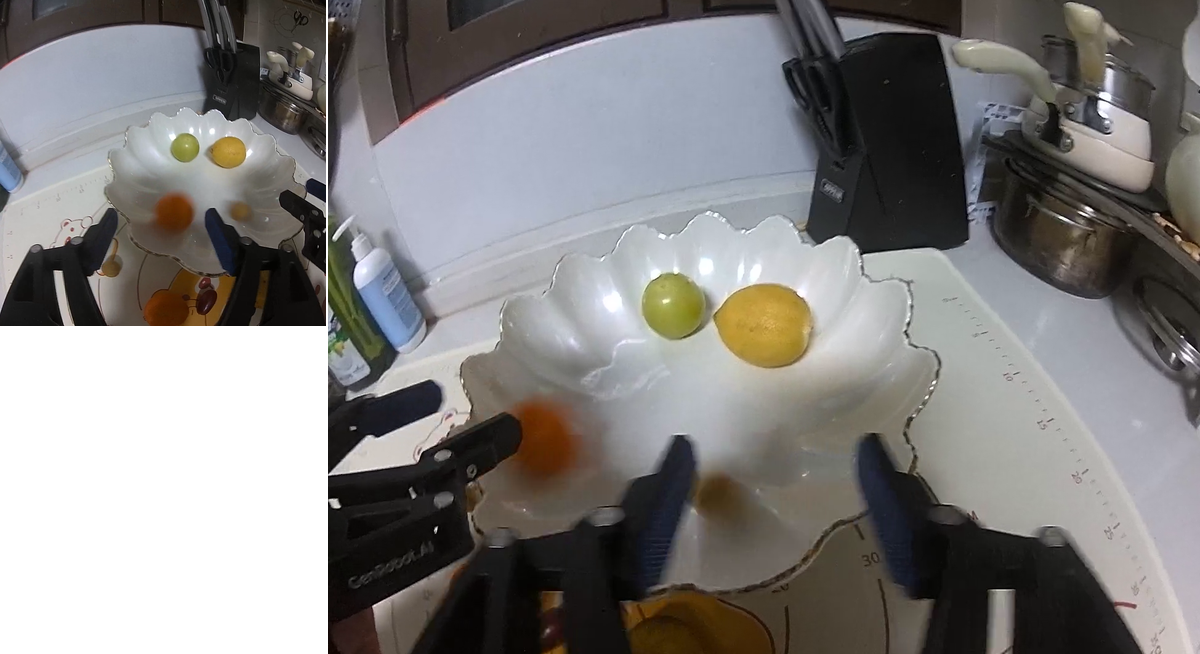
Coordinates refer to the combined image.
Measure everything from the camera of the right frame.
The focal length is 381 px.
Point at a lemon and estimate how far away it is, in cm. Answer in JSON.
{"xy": [764, 325], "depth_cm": 23.0}
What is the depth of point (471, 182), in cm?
28.8
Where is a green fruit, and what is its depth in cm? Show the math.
Pixel: (675, 307)
Edge pixels: (651, 280), (696, 331)
Size in pixels = sqrt((696 - 651)^2 + (331 - 280)^2) = 68 px
Actual size ≈ 5.1 cm
Depth = focal length * actual size / size in pixels = 381 * 5.1 / 68 = 28.6 cm
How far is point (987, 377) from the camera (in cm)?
25.7
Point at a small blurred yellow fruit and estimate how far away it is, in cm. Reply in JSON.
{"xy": [719, 495], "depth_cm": 19.7}
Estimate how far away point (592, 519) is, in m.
0.075
